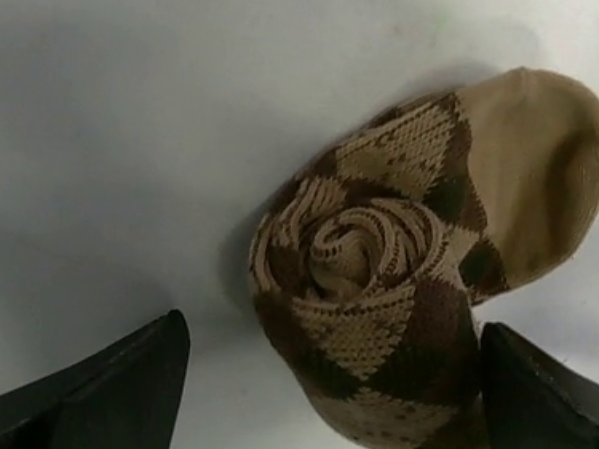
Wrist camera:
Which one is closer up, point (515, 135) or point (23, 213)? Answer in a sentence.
Between point (23, 213) and point (515, 135), the nearer to the camera turns out to be point (23, 213).

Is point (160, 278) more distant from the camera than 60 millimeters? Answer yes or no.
Yes.

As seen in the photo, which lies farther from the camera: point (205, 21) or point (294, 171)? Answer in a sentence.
Of point (205, 21) and point (294, 171), the one sitting further away is point (294, 171).

